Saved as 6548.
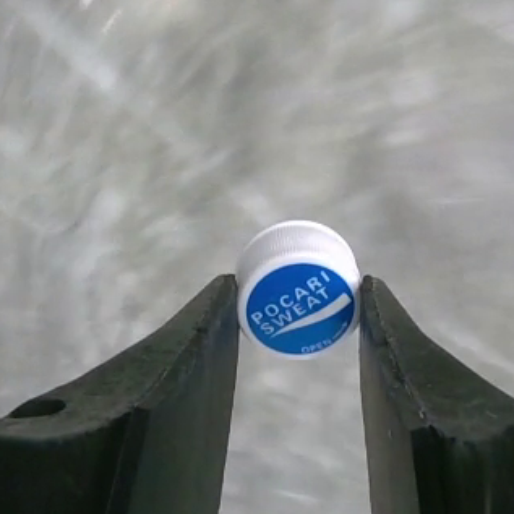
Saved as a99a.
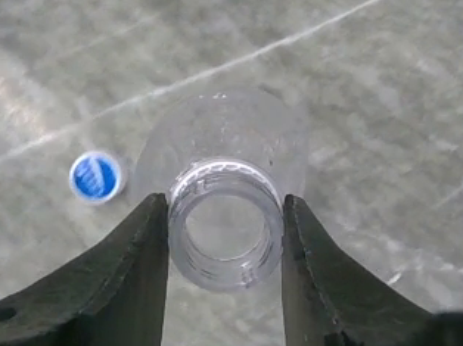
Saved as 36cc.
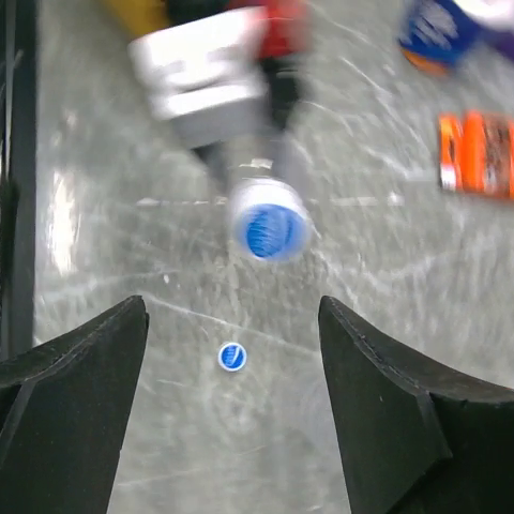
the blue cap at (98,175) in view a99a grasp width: 3.0cm
